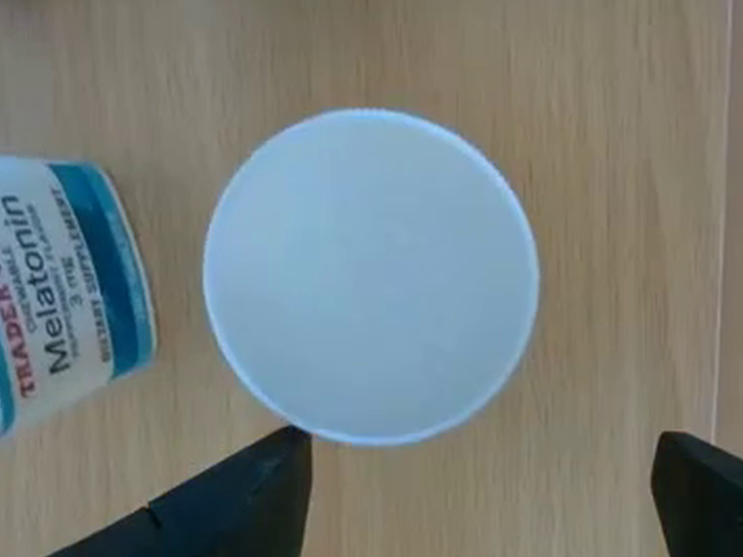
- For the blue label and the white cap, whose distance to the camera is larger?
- I'd go with the blue label.
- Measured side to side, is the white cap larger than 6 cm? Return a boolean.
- false
